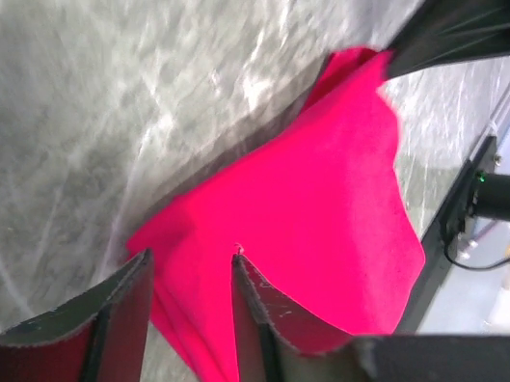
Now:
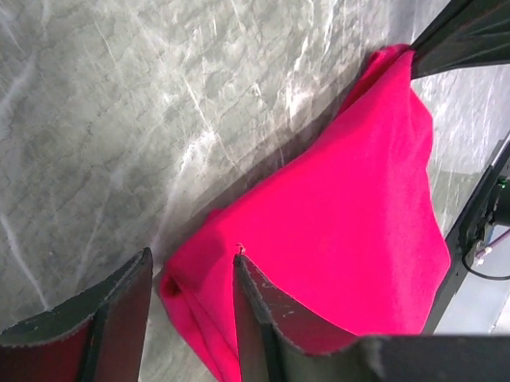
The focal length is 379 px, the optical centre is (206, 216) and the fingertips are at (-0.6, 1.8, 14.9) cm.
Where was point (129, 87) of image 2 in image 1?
[83, 73]
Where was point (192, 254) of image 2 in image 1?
[155, 236]
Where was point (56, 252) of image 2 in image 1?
[16, 228]
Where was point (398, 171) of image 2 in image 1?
[364, 167]
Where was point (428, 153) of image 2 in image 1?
[395, 152]
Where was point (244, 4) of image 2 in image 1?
out of view
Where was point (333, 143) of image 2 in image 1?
[298, 135]
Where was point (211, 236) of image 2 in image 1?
[176, 220]
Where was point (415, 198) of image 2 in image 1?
[383, 194]
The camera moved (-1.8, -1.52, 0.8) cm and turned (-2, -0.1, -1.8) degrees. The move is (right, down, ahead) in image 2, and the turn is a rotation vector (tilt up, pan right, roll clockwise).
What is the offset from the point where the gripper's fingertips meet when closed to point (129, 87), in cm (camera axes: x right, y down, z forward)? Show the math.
Match in image 1: (83, 73)
Lens distortion: small
With the camera's turn undone = (83, 73) rotated by (2, 0.1, 1.8) degrees = (87, 54)
Shift in x = 87 − 129 = -42 px
Pixels from centre = 87 − 206 = -119 px
Depth = (focal length × move right − pixels from centre × move ahead) ÷ shift = (379 × (-1.8) − (-119) × 0.8) ÷ (-42) = (-682.2 − (-95.2)) ÷ (-42) = -587 ÷ (-42) = 14.0 cm
Right of the camera = (x − centre x) × depth ÷ focal length = (129 − 206) × 14.0 ÷ 379 = -2.8 cm
Down from the camera = (y − centre y) × depth ÷ focal length = (87 − 216) × 14.0 ÷ 379 = -4.8 cm
From the fingertips = (right, down, depth) − fingertips = (-2.8, -4.8, 14.0) − (-0.6, 1.8, 14.9) = (-2.2, -6.6, -0.9) cm
If I closed now, would that point be between the fingertips? no
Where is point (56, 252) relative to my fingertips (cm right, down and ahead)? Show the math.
Match in image 1: (16, 228)
Lens distortion: small
With the camera's turn undone = (16, 228) rotated by (2, 0.1, 1.8) degrees = (17, 209)
Shift in y = 209 − 252 = -43 px
Pixels from centre = 209 − 216 = -7 px
Depth = (focal length × move down − pixels from centre × move ahead) ÷ shift = (379 × (-1.52) − (-7) × 0.8) ÷ (-43) = (-576.08 − (-5.6)) ÷ (-43) = -570.48 ÷ (-43) = 13.3 cm
Right of the camera = (x − centre x) × depth ÷ focal length = (56 − 206) × 13.3 ÷ 379 = -5.3 cm
Down from the camera = (y − centre y) × depth ÷ focal length = (252 − 216) × 13.3 ÷ 379 = 1.3 cm
From the fingertips = (right, down, depth) − fingertips = (-5.3, 1.3, 13.3) − (-0.6, 1.8, 14.9) = (-4.7, -0.5, -1.6) cm
If I closed now, would that point be between the fingertips? maybe
